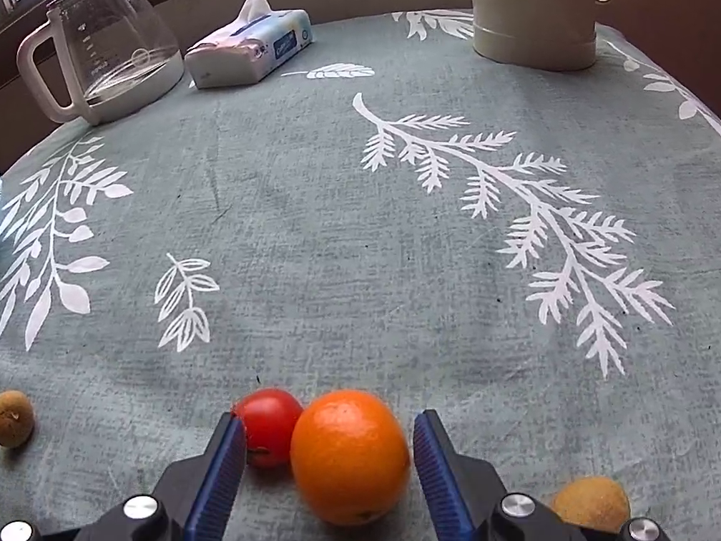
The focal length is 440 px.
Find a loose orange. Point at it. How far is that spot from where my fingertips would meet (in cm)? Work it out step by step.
Where the fingertips would meet: at (333, 430), depth ≈ 12.9 cm
Loose orange: at (348, 455), depth ≈ 11.2 cm
Ahead = object depth − fingertip depth = 11.2 − 12.9 = -1.7 cm
Right of the fingertips ≈ 0.4 cm
Down from the fingertips ≈ 0.2 cm
Distance = √(ahead² + right² + down²) = √((-1.7)² + 0.4² + 0.2²) = 1.8 cm
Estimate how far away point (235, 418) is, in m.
0.12
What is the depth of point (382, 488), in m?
0.11
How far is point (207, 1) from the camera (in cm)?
55.3
